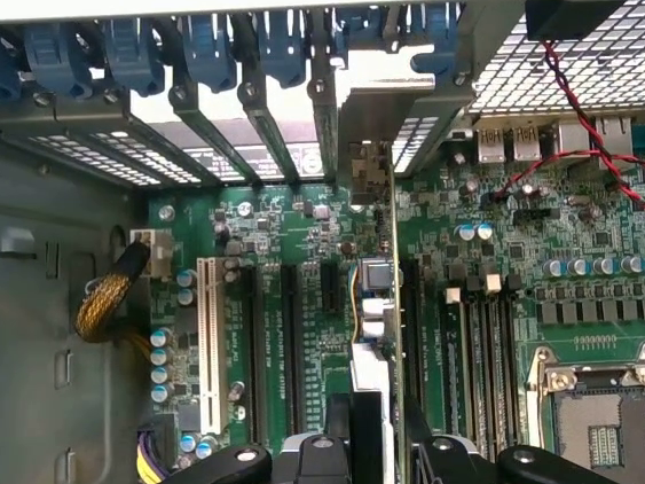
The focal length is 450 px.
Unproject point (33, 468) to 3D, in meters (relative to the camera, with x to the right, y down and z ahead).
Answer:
(-0.101, 0.079, 0.160)

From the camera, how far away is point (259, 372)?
0.235m

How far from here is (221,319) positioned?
0.761 feet

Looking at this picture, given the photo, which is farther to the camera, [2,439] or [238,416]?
[238,416]

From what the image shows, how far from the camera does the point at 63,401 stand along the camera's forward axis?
7.02 inches

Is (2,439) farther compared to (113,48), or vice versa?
(2,439)

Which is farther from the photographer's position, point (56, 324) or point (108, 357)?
point (108, 357)

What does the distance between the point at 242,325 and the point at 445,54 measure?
0.168 m

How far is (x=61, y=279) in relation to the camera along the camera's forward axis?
181 millimetres

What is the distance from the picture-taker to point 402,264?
23.4cm

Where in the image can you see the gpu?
[372,293]

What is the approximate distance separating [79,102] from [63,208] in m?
0.065

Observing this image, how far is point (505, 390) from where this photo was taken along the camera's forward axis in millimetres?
227

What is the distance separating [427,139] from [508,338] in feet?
0.392

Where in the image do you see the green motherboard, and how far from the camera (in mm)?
[522,304], 231 mm

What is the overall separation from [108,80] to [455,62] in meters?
0.099

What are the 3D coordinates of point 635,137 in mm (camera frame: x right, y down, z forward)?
(161, -54, 223)

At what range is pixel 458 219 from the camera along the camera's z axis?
0.236 metres

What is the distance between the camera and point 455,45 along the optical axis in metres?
0.117
